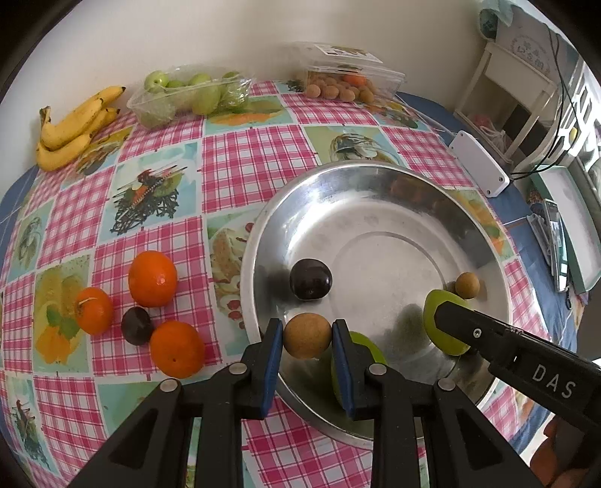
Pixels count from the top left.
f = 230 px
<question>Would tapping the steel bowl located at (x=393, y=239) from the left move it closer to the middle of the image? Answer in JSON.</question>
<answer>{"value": "no"}</answer>
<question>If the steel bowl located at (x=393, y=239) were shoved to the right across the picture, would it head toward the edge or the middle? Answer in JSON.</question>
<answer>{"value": "the edge"}</answer>
